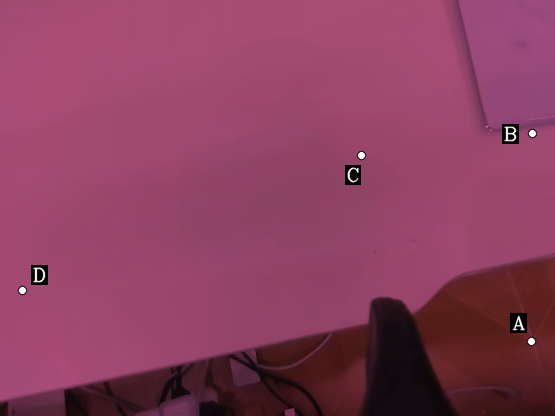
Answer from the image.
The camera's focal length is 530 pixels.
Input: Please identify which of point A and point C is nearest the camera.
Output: point C
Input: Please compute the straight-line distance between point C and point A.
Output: 92.5 cm
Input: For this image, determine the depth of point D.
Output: 48.7 cm
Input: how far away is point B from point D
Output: 48.0 cm
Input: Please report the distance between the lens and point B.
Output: 47.9 cm
